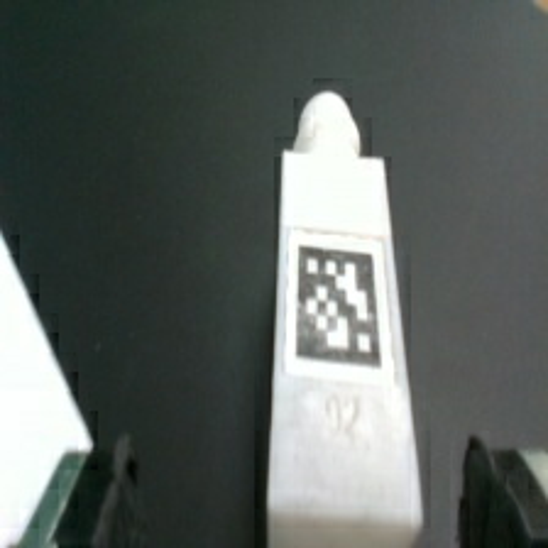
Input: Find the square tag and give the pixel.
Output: <336, 307>
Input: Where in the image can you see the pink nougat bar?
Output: pink nougat bar not visible
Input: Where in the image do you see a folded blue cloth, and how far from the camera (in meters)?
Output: no folded blue cloth in this image
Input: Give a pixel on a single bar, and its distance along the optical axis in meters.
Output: <331, 368>, 0.089 m
